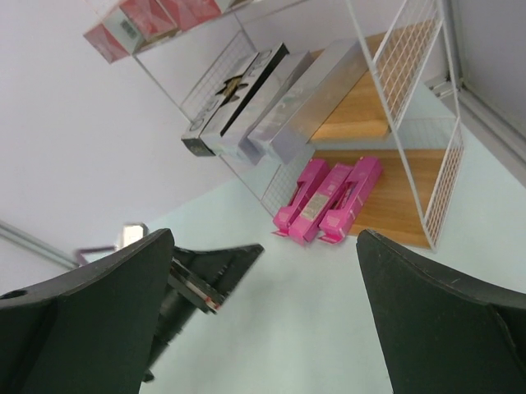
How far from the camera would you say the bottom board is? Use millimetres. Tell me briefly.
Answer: The depth is 520 millimetres.
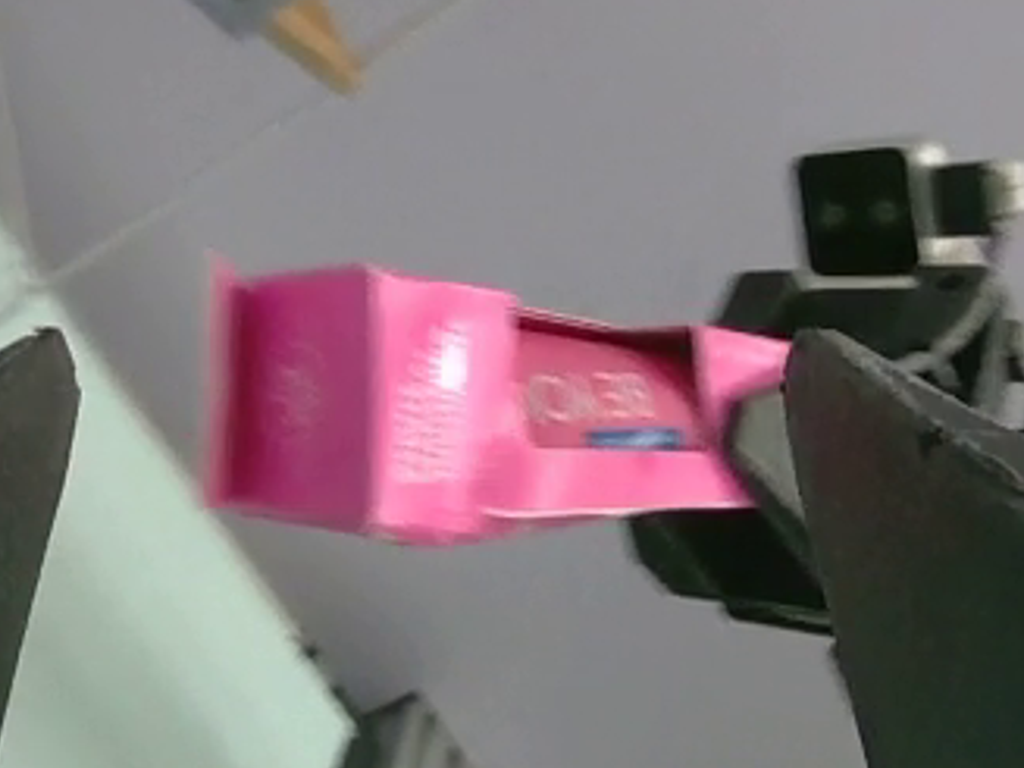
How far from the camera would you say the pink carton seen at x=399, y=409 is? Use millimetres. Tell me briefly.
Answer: The depth is 171 millimetres.
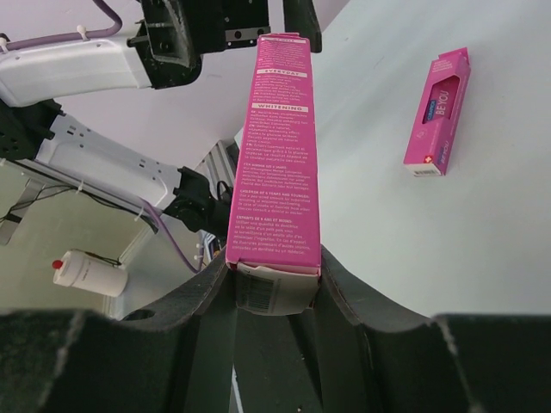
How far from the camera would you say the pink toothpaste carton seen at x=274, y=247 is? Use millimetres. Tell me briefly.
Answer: The depth is 115 millimetres.
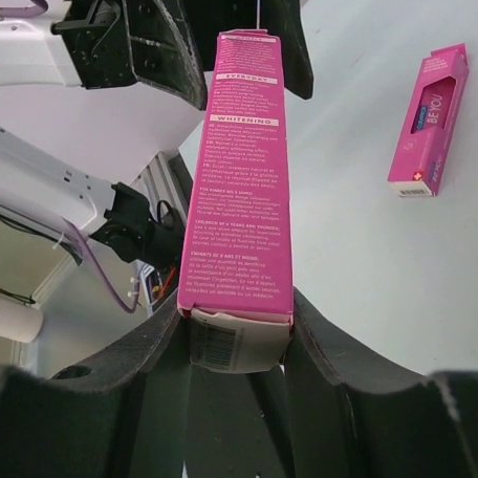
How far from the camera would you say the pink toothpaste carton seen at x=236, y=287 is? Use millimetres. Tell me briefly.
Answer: The depth is 115 millimetres.
